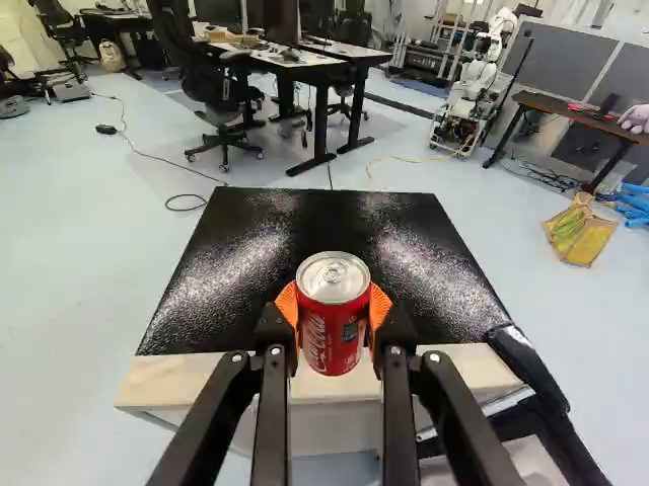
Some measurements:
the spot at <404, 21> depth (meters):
5.3
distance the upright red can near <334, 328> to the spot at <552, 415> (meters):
0.3
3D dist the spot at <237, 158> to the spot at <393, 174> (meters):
1.4
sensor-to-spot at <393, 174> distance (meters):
2.2
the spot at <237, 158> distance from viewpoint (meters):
2.2
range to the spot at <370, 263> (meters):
0.4
